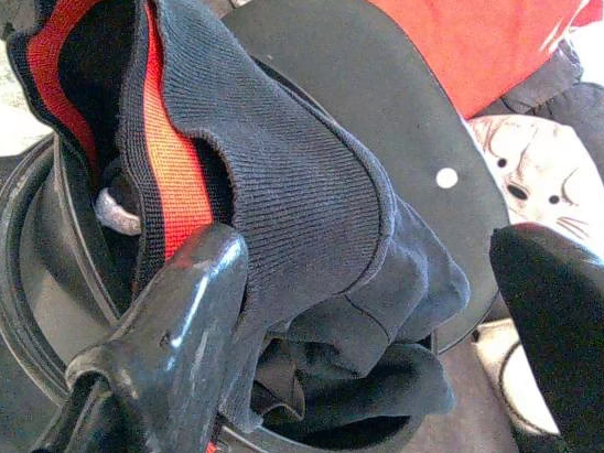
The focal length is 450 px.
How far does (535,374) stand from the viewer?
0.087 m

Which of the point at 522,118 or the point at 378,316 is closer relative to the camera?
the point at 378,316

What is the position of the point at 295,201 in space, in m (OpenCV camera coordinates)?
(-0.002, -0.008, 0.143)

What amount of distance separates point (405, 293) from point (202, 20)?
21.1 cm

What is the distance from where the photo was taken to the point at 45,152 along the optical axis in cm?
26.1

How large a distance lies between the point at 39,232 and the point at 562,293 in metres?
0.237

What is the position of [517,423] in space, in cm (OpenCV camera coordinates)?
(43.2, 39.5, 90.3)

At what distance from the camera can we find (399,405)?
0.893 feet

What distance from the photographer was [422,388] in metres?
0.276

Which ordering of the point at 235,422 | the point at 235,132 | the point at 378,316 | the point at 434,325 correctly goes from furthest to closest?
the point at 434,325 → the point at 378,316 → the point at 235,422 → the point at 235,132

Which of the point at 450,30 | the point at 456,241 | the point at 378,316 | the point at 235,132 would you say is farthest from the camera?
the point at 450,30

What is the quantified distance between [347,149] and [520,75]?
0.951 m

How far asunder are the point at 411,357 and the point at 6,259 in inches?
9.20

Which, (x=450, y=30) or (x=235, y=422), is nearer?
(x=235, y=422)

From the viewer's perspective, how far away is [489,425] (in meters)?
0.831

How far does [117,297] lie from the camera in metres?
0.171

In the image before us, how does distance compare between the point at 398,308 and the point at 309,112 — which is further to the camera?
the point at 398,308

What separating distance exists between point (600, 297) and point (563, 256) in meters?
0.012

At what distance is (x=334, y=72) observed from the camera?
47.9cm

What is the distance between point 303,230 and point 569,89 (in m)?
1.109

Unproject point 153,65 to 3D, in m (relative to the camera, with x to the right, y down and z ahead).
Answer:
(-0.044, -0.048, 0.131)

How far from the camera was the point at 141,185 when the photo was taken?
10.7 cm

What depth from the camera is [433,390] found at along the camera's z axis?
279 millimetres
